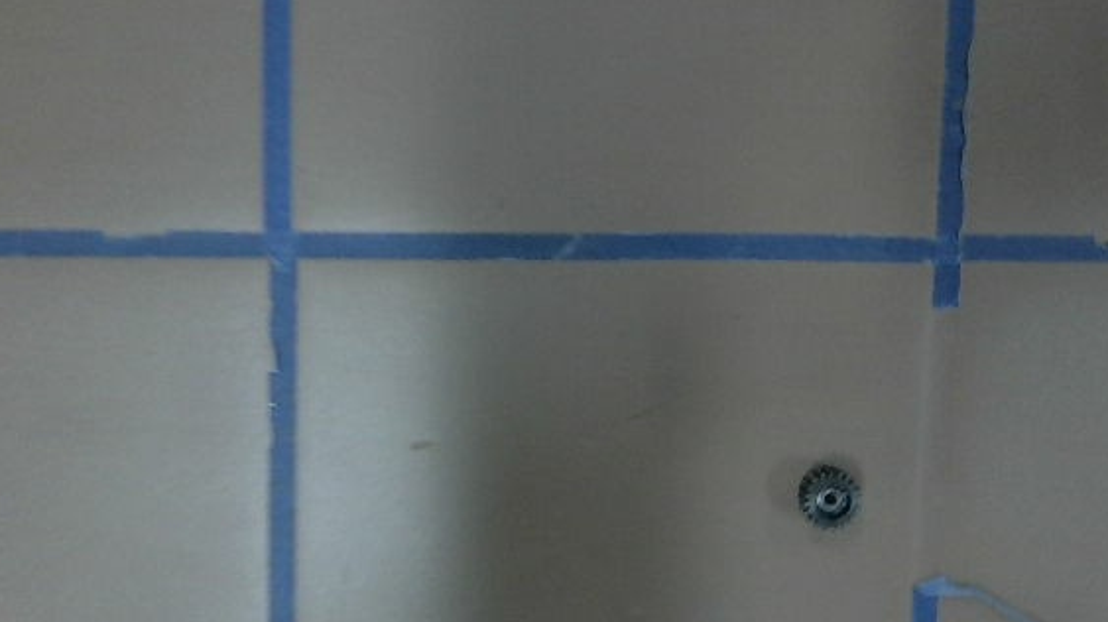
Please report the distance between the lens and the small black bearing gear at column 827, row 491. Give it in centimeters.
35.6 centimeters
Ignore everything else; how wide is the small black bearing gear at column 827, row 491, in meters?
0.023 meters
